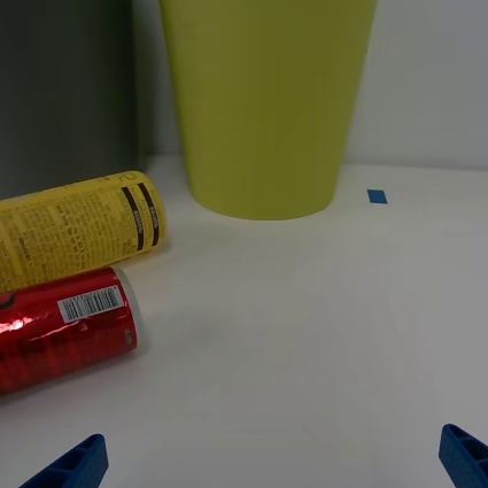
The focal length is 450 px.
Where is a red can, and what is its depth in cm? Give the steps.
Location: (77, 323)
Edge pixels: (52, 283), (74, 371)
Apparent size = sqrt((74 - 52)^2 + (371 - 283)^2) = 91 px
True size: about 5.0 cm
Depth = focal length * true size / apparent size = 450 * 5.0 / 91 = 24.7 cm
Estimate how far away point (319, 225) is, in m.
0.43
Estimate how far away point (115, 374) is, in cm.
26.3
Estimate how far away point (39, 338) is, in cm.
23.0
